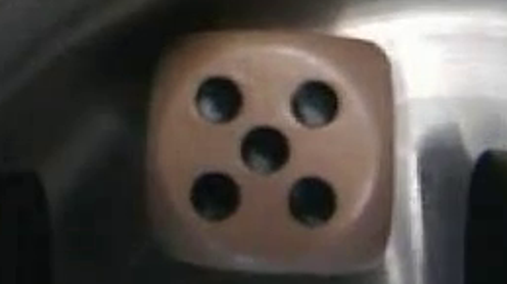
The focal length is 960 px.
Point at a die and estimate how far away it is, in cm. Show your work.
Location: (271, 124)
Endpoints: (147, 152), (392, 152)
Apparent size = 392 - 147 = 245 px
Real size ≈ 3.0 cm
Depth = focal length · real size / apparent size = 960 · 3.0 / 245 = 11.8 cm
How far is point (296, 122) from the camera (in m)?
0.115
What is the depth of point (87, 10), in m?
0.105
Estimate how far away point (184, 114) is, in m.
0.117
